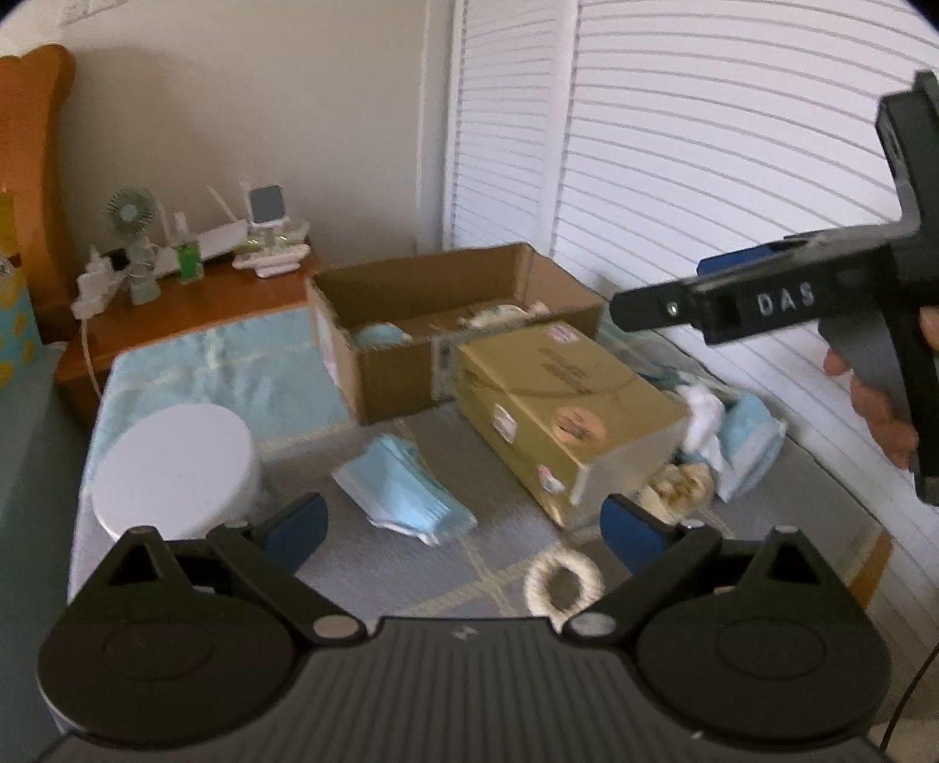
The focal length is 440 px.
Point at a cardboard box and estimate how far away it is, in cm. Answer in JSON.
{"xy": [578, 427], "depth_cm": 23.5}
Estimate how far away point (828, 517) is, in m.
0.24
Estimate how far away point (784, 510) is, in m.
0.25
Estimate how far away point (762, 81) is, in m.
0.25
